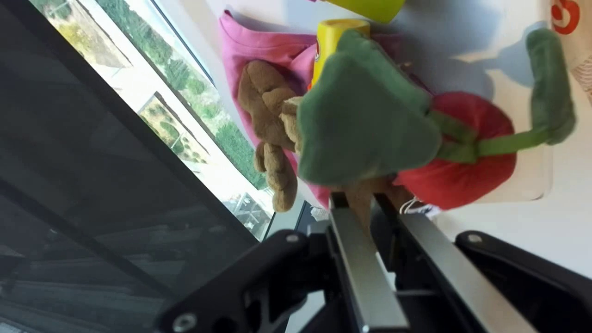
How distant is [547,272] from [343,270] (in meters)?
0.06

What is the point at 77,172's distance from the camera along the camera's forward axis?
916 millimetres

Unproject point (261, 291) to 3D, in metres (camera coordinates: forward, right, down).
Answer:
(0.095, -0.010, 0.034)

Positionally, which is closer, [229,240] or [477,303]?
[477,303]

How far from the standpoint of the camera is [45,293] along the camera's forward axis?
2.945 feet

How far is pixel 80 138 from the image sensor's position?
92.0 cm

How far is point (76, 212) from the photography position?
0.92 m

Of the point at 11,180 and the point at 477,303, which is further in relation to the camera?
the point at 11,180

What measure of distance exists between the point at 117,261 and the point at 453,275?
3.623 ft

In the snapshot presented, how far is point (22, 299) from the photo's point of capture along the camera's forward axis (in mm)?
871

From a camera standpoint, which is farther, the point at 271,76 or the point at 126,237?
the point at 126,237

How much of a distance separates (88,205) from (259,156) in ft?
2.83

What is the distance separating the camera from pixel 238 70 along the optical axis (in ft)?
0.95

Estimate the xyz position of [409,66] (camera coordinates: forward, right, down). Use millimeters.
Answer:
(274, 90, -82)

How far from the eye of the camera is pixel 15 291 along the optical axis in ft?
2.81

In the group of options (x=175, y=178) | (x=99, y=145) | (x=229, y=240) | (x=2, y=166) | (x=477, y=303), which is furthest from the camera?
(x=229, y=240)

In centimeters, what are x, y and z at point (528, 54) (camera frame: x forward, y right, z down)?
(20.9, 14.2, -7.0)

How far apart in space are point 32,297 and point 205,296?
1081 millimetres

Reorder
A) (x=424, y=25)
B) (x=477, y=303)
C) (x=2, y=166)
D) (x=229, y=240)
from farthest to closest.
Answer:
(x=229, y=240), (x=2, y=166), (x=424, y=25), (x=477, y=303)

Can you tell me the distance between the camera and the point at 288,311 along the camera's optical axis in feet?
0.38

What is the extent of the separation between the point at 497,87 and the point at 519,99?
1.9 cm

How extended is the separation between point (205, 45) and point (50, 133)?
0.78m

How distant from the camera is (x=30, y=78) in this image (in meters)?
0.84
